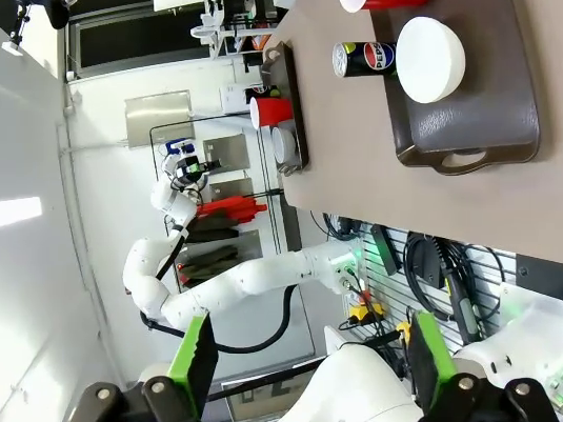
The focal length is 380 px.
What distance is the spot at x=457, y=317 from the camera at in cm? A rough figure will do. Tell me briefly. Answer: Close to 69 cm.
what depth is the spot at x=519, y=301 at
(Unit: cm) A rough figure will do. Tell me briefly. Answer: The depth is 57 cm.
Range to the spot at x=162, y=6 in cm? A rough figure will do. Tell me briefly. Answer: Its depth is about 286 cm.
